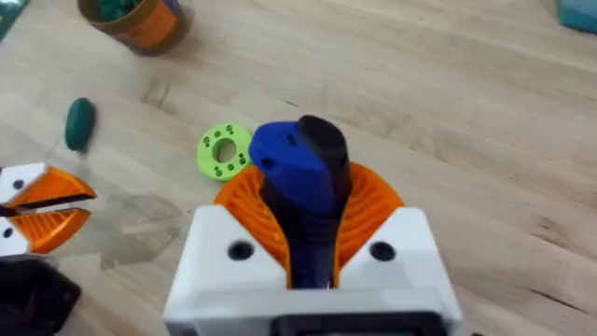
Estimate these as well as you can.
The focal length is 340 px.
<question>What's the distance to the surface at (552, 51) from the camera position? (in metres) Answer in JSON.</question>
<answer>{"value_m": 0.451}</answer>
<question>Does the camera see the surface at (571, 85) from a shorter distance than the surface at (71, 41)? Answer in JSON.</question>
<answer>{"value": true}</answer>
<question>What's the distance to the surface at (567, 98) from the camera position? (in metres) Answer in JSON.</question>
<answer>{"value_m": 0.433}</answer>
